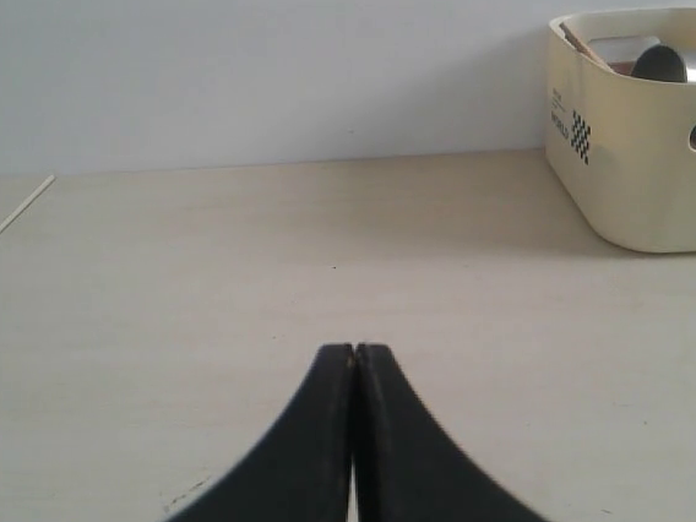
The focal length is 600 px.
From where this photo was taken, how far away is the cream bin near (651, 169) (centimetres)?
44.4 cm
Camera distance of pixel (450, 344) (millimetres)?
412 mm
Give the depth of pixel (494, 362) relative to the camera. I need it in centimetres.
39.5 cm
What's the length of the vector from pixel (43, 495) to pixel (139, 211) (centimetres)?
32.7 cm
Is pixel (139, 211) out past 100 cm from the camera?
no
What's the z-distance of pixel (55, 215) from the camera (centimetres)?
61.6 cm
